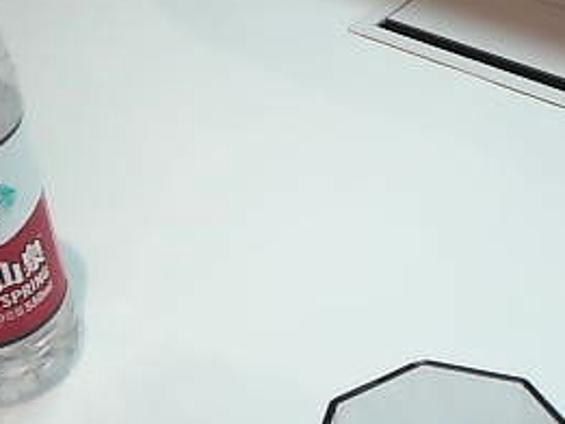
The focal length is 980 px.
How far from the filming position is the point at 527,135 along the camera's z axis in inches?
21.94

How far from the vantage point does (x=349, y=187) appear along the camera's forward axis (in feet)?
1.736

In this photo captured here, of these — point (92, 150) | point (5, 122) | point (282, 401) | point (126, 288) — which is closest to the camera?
point (5, 122)

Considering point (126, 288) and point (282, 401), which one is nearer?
point (282, 401)

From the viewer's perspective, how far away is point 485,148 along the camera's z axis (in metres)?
0.550

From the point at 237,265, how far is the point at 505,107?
201 millimetres

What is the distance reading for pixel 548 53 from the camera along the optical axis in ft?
2.047

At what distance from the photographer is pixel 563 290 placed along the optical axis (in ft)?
1.512

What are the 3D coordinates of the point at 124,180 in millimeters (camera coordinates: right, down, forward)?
(-87, -17, 545)

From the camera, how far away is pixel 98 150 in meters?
0.568

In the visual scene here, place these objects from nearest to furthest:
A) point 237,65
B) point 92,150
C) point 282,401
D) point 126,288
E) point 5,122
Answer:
1. point 5,122
2. point 282,401
3. point 126,288
4. point 92,150
5. point 237,65

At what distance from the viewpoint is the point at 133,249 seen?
1.639 ft

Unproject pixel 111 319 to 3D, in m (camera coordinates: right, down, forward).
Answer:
(-0.080, 0.050, 0.463)

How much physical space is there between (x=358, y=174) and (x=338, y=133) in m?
0.040

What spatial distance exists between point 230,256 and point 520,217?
0.150 metres

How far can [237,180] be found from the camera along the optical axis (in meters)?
0.540

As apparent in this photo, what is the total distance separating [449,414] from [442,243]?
0.196 m

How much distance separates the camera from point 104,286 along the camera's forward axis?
1.577 feet

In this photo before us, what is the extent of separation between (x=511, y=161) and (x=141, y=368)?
0.774 feet

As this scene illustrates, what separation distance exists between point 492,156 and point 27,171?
0.910ft

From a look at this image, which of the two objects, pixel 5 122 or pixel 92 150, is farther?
pixel 92 150

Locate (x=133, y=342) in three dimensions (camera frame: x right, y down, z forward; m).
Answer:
(-0.068, 0.060, 0.450)

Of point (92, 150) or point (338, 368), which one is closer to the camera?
point (338, 368)
